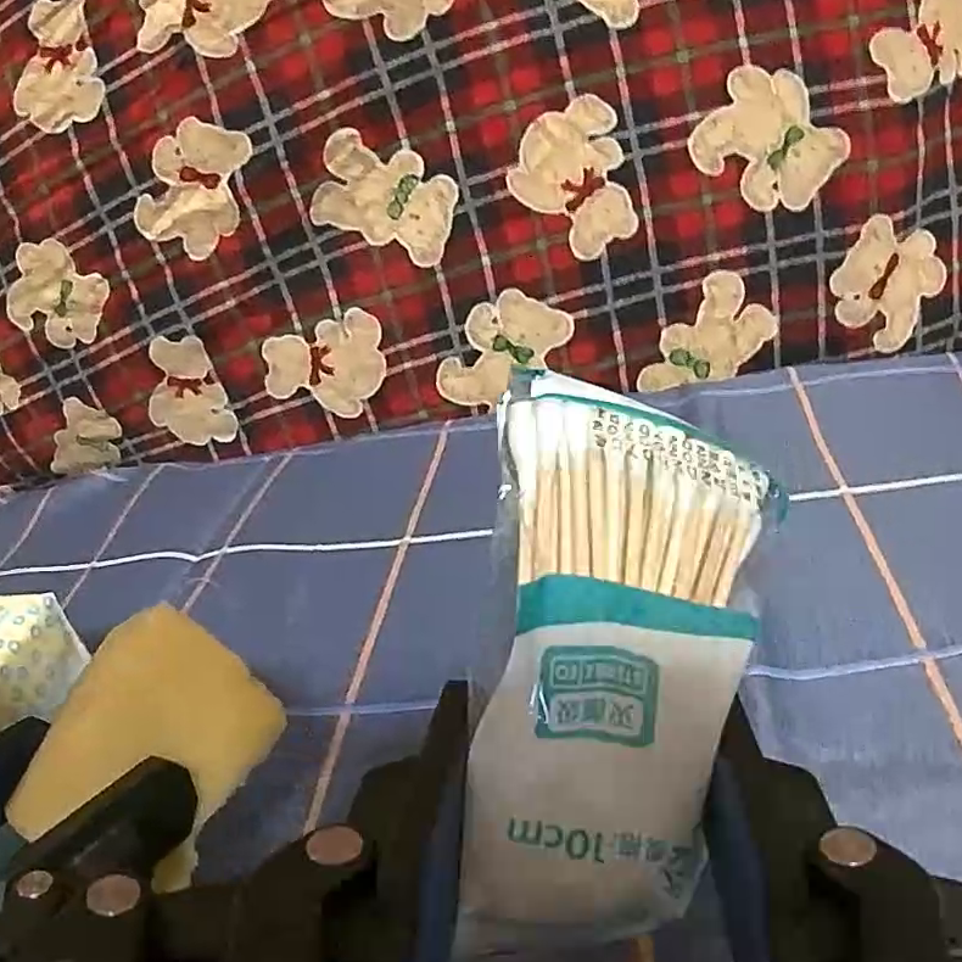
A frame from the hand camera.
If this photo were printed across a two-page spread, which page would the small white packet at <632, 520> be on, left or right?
Right.
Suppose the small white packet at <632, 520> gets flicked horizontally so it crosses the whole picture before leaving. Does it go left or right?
Left.
